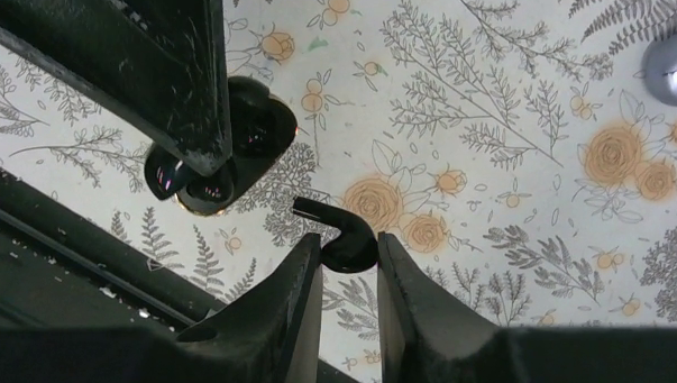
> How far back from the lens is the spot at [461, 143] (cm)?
I'd say 31.6 cm.
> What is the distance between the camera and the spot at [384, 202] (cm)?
I'd estimate 31.9 cm.
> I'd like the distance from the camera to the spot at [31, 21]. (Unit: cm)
Around 11.5 cm.
